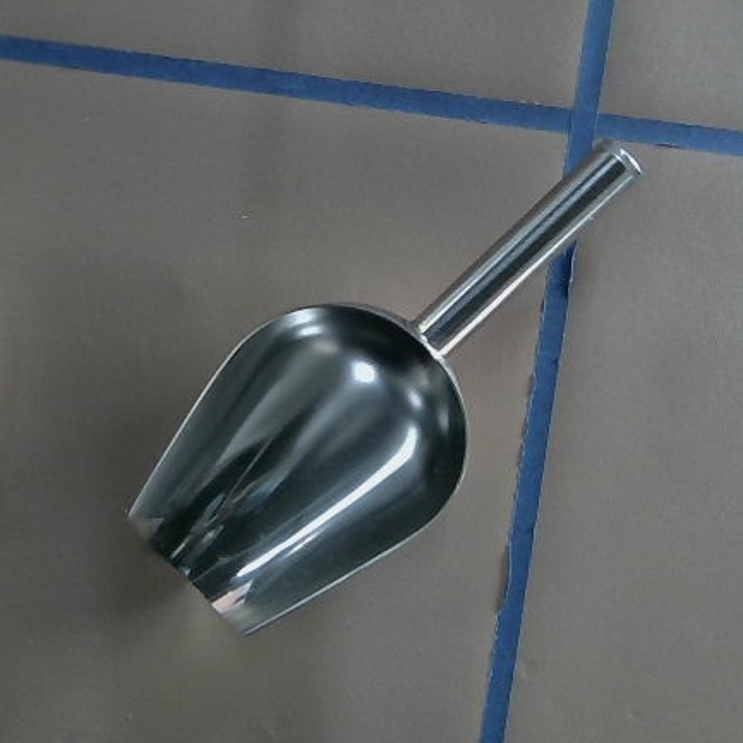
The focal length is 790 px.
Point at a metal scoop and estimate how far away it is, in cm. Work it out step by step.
Location: (318, 452)
Endpoints: (189, 577), (619, 148)
Size in pixels = sqrt((619 - 189)**2 + (577 - 148)**2) = 607 px
True size ~ 23.4 cm
Distance from the camera = focal length * true size / size in pixels = 790 * 23.4 / 607 = 30.5 cm
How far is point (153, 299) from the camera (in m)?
0.333
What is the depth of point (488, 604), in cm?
33.6
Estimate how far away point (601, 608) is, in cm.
33.5
